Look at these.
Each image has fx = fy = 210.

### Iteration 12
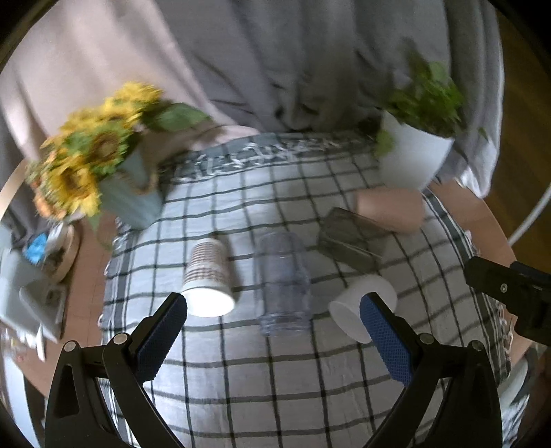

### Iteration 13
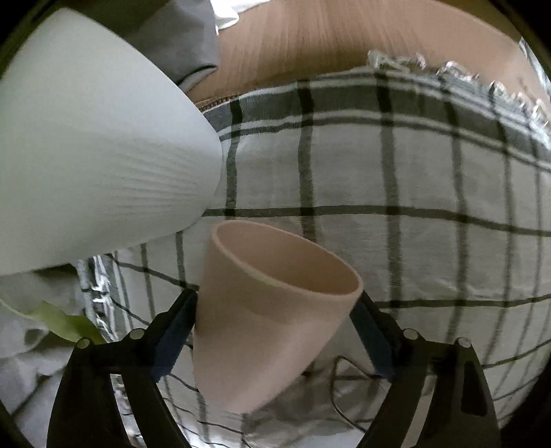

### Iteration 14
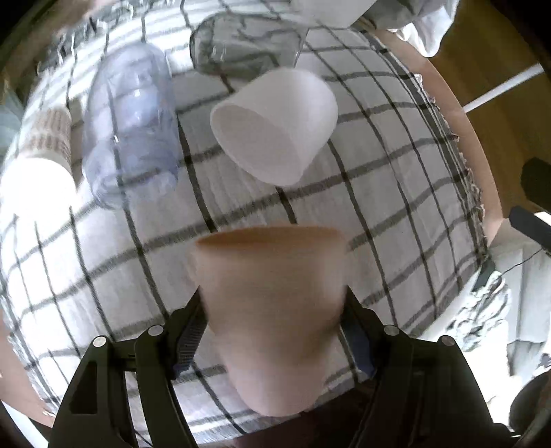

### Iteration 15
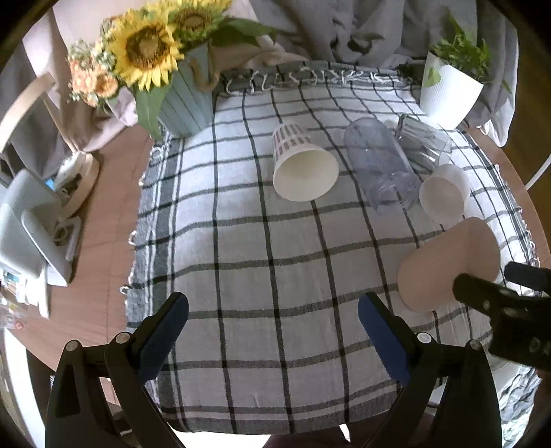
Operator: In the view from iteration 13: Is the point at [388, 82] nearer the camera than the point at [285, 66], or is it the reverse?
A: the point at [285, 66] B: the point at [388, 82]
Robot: B
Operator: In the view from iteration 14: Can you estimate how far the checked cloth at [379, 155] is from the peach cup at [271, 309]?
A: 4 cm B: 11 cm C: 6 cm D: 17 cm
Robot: D
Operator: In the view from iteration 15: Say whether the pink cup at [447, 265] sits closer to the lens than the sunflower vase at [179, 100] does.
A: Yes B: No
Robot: A
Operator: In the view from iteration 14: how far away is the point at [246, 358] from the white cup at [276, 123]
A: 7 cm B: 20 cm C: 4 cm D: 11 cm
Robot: D
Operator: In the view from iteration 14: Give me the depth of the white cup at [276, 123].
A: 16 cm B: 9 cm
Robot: B
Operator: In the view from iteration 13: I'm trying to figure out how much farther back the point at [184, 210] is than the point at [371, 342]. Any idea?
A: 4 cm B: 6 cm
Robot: B
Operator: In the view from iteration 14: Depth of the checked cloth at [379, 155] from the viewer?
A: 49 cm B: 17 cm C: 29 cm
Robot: B
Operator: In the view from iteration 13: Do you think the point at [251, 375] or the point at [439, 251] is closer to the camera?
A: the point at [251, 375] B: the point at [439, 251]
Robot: A
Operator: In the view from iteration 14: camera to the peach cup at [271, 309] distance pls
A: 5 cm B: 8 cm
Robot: B
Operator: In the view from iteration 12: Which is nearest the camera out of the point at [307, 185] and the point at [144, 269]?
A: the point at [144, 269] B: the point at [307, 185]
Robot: A
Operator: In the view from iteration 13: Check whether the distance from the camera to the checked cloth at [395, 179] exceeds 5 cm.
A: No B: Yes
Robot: B
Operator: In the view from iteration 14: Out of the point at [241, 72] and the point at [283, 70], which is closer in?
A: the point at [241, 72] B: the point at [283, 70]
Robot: B
